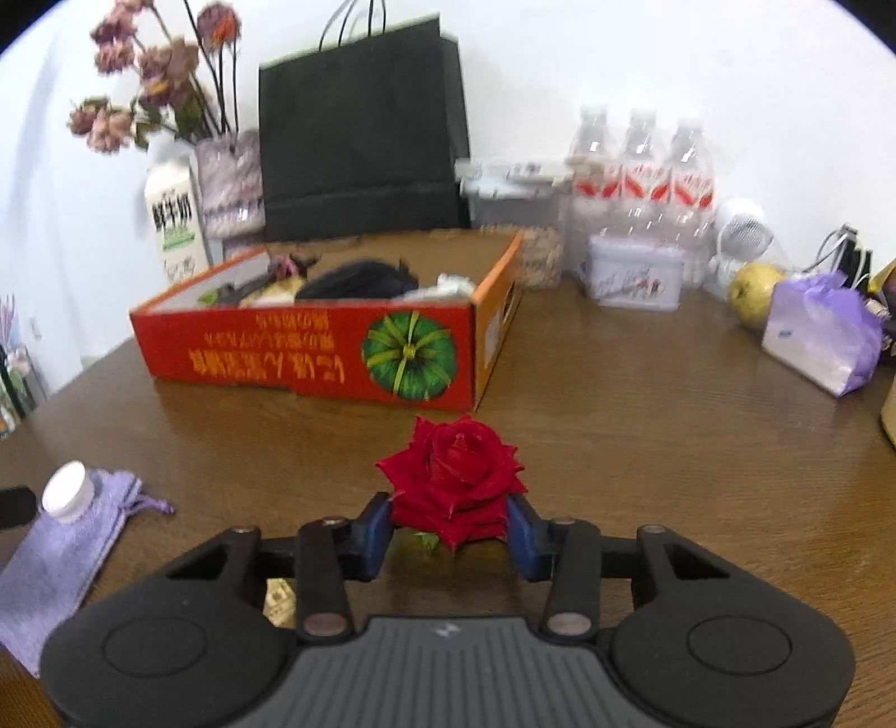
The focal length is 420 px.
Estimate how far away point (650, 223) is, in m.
0.421
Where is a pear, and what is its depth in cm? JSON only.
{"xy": [754, 286], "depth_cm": 31.6}
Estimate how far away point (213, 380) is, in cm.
30.4
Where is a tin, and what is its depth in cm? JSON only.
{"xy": [636, 278], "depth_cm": 38.4}
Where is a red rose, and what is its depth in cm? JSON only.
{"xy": [452, 476], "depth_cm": 13.6}
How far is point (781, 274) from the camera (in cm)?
30.9
